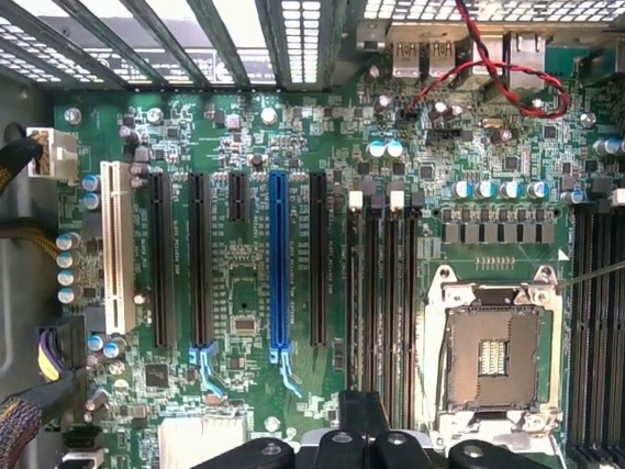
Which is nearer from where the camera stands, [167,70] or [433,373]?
[167,70]

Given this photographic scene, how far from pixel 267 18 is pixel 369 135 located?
9.8 centimetres

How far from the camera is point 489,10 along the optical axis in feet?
0.59

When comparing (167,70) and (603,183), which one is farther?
(603,183)

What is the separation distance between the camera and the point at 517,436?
0.23 m

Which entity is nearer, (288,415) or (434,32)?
(434,32)

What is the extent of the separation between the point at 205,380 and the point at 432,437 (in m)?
0.13

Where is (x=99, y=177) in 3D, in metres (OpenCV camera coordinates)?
(-0.109, -0.029, 0.223)

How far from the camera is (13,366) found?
0.669 ft

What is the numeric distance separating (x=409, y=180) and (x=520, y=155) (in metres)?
0.06

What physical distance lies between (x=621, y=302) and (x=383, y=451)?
8.14 inches

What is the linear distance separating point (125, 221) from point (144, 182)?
0.85 inches

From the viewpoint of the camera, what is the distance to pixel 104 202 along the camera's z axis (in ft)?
0.70

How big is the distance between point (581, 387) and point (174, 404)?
0.738 ft

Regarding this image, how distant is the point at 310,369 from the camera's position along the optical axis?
0.23 meters

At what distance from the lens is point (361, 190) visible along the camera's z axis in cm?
22.3

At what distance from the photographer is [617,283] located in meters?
0.23

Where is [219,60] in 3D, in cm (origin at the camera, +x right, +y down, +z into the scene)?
(-4.1, -7.7, 19.4)

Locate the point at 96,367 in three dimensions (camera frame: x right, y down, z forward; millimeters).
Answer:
(-116, 71, 232)

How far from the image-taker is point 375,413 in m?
0.12

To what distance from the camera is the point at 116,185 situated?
21.3 centimetres
